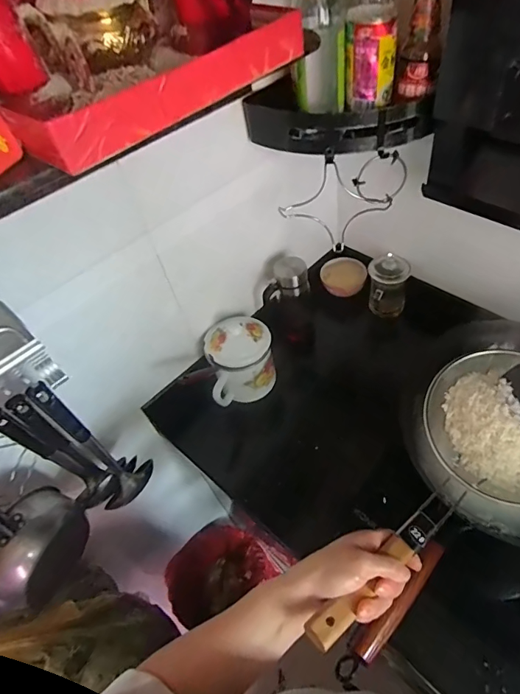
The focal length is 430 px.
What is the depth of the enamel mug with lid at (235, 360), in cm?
85.2
